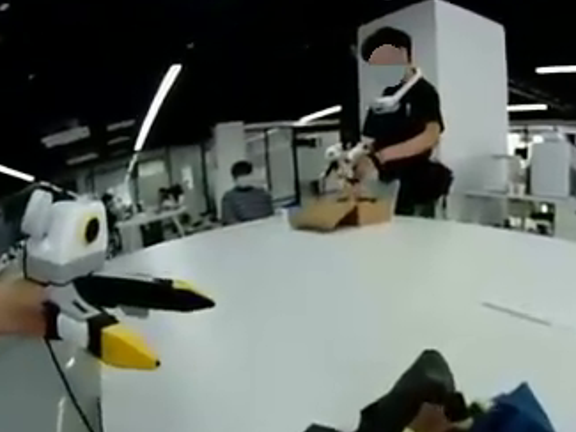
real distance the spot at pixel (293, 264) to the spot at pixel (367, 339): 48cm
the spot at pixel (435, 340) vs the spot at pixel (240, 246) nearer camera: The spot at pixel (435, 340)
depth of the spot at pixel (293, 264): 94cm
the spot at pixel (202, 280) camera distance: 93cm
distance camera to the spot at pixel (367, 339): 47cm
